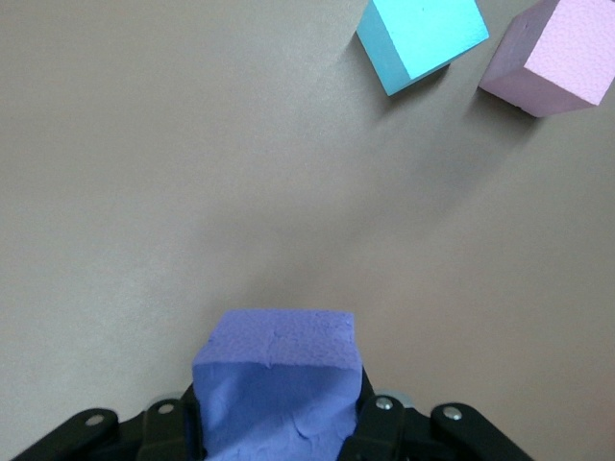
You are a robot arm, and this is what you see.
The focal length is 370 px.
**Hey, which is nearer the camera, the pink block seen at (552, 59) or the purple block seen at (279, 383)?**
the purple block

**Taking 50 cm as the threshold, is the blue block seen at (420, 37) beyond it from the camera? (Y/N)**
N

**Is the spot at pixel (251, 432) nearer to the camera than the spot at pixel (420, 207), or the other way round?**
the spot at pixel (251, 432)

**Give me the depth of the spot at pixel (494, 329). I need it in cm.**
34.6 cm

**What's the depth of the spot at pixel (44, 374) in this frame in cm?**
34.4 cm

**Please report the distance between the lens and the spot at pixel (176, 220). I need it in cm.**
32.0 cm

